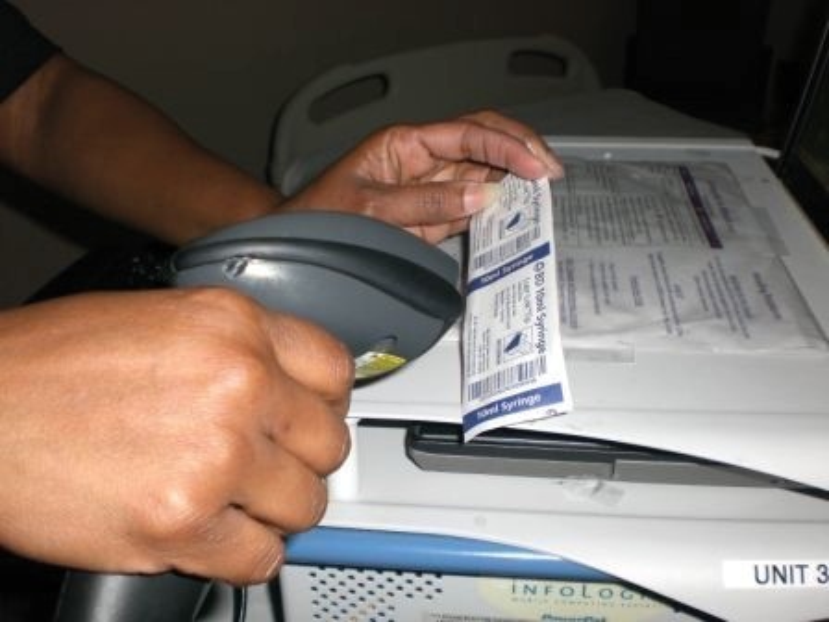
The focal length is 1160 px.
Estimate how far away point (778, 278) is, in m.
0.569
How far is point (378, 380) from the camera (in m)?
0.537
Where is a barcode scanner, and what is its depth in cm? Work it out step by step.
Location: (335, 282)
Endpoints: (184, 248), (457, 311)
Apparent size = √((457 − 184)² + (311 − 248)²) = 280 px
Physical size ≈ 12.0 cm
Distance from the camera = focal length × physical size ÷ apparent size = 1160 × 12.0 ÷ 280 = 49.7 cm
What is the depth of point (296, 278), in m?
0.482
